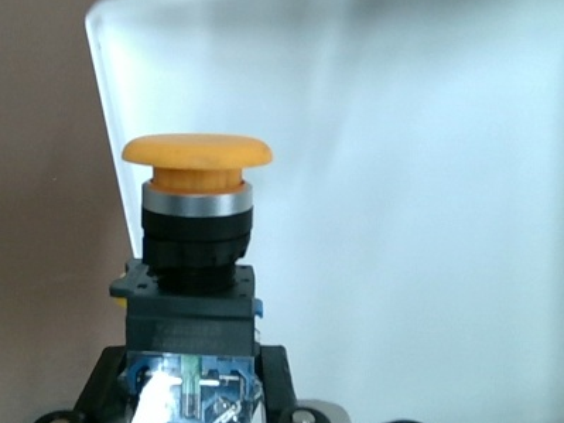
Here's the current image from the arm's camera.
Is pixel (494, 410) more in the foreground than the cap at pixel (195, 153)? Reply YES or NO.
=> NO
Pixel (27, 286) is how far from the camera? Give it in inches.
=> Close to 17.4 inches.
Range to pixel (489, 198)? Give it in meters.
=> The camera is 0.297 meters from pixel (489, 198).
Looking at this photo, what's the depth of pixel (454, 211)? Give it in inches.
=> 11.7 inches or so.
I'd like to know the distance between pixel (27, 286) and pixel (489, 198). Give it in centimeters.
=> About 35.9 centimeters, straight-line.
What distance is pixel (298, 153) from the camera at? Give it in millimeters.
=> I'd say 285 millimeters.
